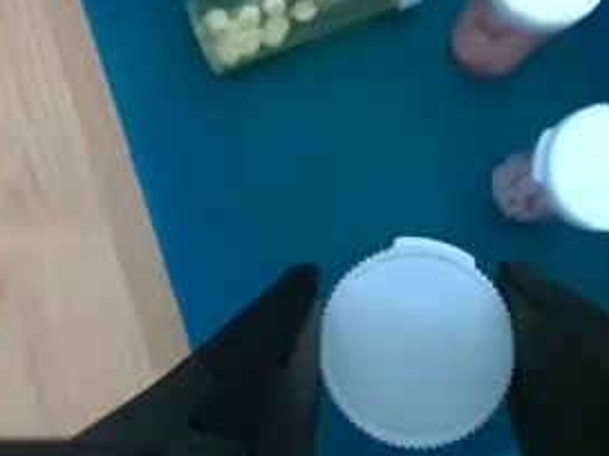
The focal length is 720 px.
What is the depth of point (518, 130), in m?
0.21
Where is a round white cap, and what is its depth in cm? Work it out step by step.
Position in the image: (417, 349)
Endpoints: (357, 268), (476, 427)
Apparent size = sqrt((476 - 357)^2 + (427 - 268)^2) = 199 px
Real size ≈ 2.6 cm
Depth = focal length * real size / apparent size = 720 * 2.6 / 199 = 9.4 cm
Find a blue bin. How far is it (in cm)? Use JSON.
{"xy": [314, 155], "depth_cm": 21.0}
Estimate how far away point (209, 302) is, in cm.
15.7
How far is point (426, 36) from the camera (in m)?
0.21
